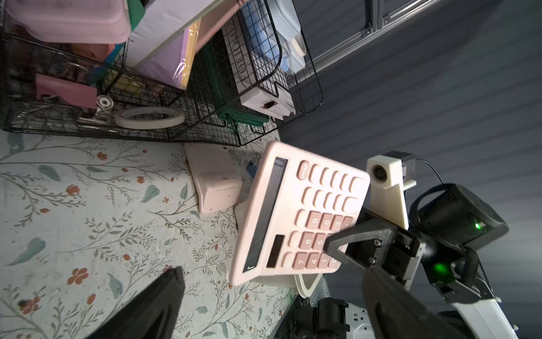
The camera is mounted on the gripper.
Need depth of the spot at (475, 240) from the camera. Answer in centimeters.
23.2 centimeters
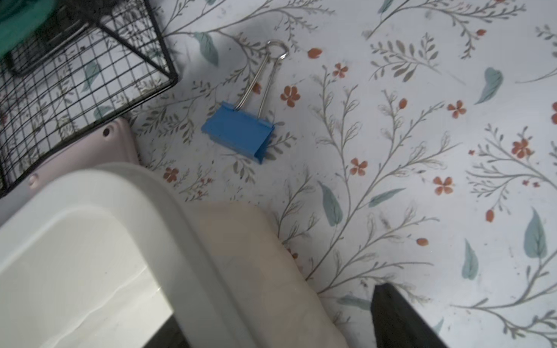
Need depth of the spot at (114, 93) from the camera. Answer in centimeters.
25.4 centimeters
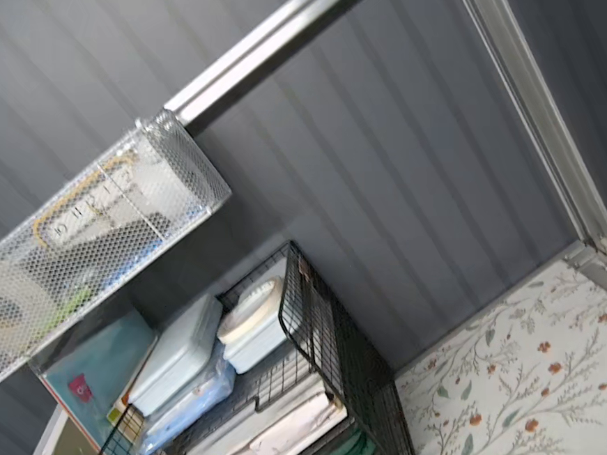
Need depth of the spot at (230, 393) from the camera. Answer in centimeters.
46.5 centimeters
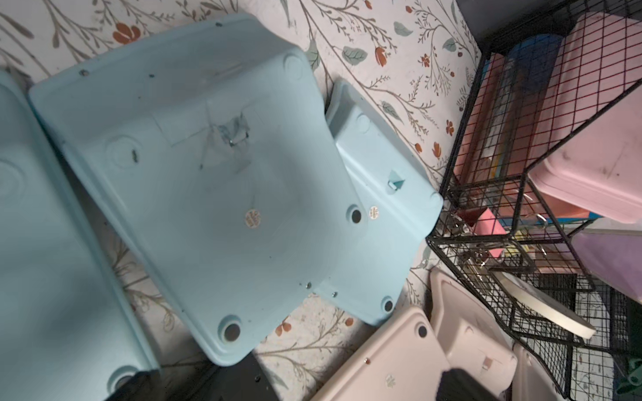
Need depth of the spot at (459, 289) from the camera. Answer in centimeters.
29.5 centimeters
